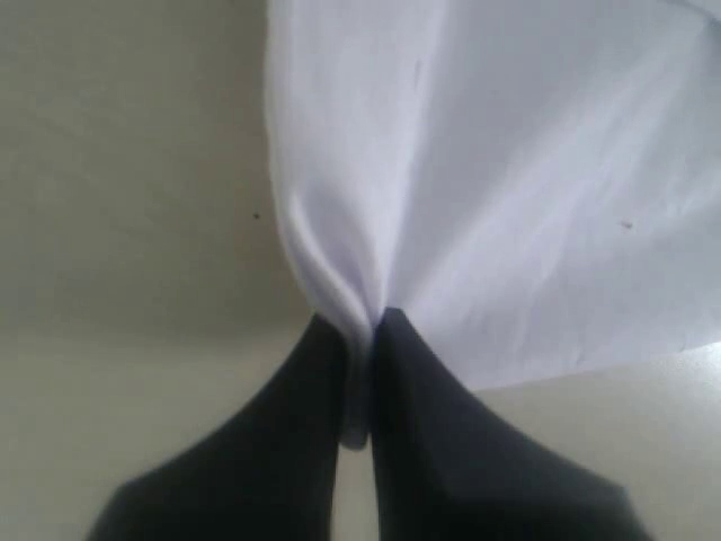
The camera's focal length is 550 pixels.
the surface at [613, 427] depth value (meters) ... 0.21
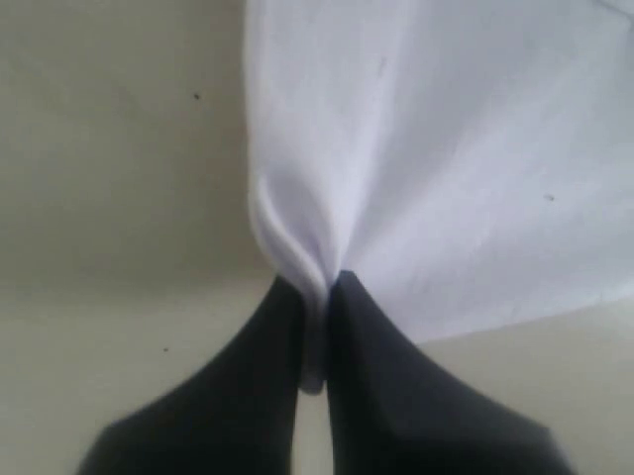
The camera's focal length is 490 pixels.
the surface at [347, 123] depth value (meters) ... 0.13
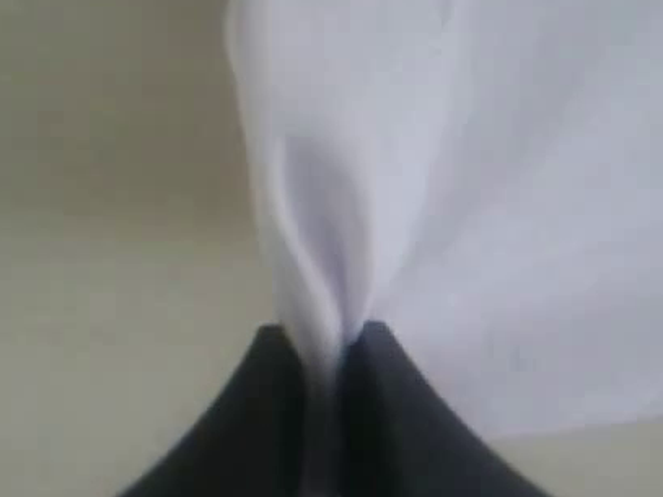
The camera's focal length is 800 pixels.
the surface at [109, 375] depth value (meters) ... 0.17
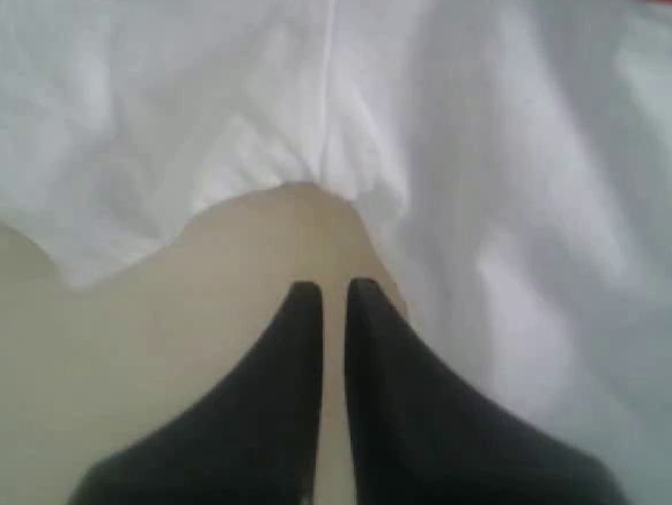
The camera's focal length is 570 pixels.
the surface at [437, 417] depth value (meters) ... 0.08
